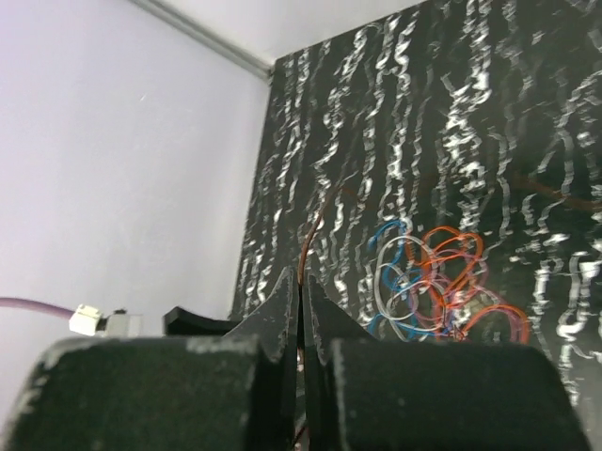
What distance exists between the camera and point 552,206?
0.461 meters

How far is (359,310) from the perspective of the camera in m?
0.632

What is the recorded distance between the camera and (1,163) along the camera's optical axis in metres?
0.618

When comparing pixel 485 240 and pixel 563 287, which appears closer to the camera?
pixel 563 287

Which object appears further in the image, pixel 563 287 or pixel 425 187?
pixel 425 187

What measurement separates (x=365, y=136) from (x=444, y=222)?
23.2cm

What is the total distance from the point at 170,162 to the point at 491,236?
2.172ft

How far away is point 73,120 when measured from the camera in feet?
2.247

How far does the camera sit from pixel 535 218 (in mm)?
472

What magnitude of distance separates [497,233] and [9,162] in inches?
31.05

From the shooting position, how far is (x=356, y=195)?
2.229 ft

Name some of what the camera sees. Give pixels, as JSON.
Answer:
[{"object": "thin brown cable", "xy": [316, 223]}]

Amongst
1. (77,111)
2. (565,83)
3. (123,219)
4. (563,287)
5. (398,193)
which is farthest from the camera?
(123,219)

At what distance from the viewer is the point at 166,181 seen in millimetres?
822

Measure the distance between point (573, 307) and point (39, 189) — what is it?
33.18 inches

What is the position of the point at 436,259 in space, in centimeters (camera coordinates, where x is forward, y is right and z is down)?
(55.4, 19.9, 4.6)

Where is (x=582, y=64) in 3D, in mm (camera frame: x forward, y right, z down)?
(465, 355, -211)

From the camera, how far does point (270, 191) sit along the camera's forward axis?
858 mm
